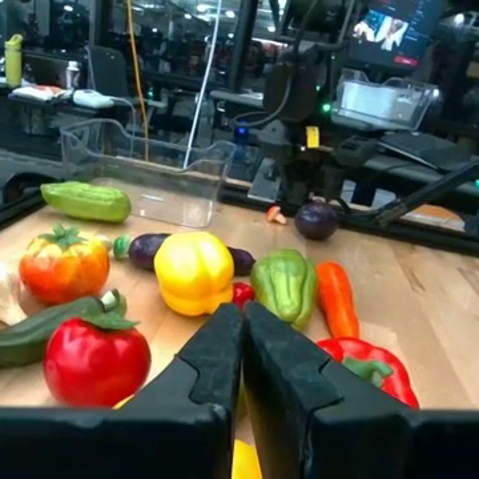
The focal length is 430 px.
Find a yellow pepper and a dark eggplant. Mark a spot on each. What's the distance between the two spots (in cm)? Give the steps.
Yellow pepper: at (193, 261), depth ≈ 40.7 cm
Dark eggplant: at (314, 220), depth ≈ 65.4 cm
Gap across the image ≈ 18.6 cm
Depth gap = 65.4 − 40.7 = 24.7 cm
Total distance = √(gap across the image² + depth gap²) = √(18.6² + 24.7²) = 30.9 cm
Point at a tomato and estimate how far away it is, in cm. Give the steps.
Position in the image: (96, 357)
Edges: (44, 362), (149, 362)
Size in pixels = 149 − 44 = 105 px
Physical size ≈ 7.0 cm
Distance from the camera = focal length × physical size / size in pixels = 430 × 7.0 / 105 = 28.7 cm
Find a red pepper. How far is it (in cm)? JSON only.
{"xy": [371, 361], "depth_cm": 27.2}
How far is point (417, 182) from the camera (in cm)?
100.6
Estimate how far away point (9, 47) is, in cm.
211.2
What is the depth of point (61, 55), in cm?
229.2
